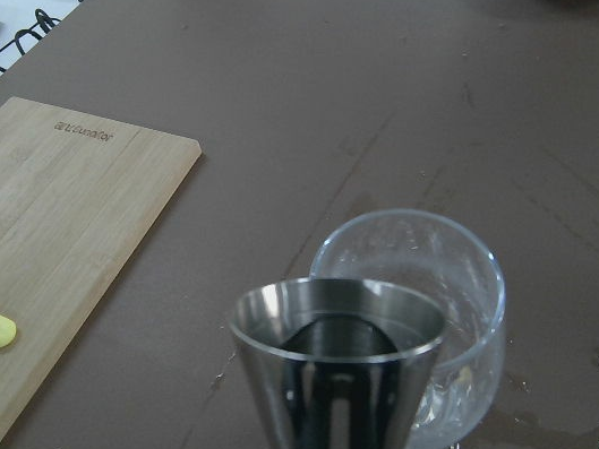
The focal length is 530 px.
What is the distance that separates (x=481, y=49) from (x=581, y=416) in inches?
14.34

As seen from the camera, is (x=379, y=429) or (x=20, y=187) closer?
(x=379, y=429)

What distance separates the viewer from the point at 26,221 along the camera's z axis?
1.478 ft

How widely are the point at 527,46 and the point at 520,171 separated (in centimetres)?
16.9

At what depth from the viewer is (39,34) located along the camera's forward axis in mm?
738

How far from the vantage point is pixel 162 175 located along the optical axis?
0.463 meters

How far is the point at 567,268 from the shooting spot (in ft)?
1.254

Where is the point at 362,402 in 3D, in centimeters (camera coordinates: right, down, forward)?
(1.7, 4.7, 14.0)

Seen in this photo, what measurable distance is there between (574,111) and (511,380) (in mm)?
263

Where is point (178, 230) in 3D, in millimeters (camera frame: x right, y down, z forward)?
(-103, 5, 446)

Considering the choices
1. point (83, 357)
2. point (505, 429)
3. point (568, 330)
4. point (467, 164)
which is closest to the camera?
point (505, 429)

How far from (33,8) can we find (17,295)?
702mm

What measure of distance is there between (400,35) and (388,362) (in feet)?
1.636

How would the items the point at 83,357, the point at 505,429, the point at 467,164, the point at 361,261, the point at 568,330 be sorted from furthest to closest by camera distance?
1. the point at 467,164
2. the point at 83,357
3. the point at 568,330
4. the point at 505,429
5. the point at 361,261

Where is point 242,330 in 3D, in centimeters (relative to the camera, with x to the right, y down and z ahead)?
(-1.8, 3.4, 16.6)

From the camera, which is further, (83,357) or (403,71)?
(403,71)

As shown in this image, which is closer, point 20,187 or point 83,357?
point 83,357

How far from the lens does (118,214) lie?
1.454 feet

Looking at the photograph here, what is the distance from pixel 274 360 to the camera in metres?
0.142

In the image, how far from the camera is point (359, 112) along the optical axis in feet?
1.651

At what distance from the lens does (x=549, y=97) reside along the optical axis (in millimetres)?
485

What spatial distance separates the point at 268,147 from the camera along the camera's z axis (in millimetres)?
490

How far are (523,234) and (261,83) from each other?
29.9 cm
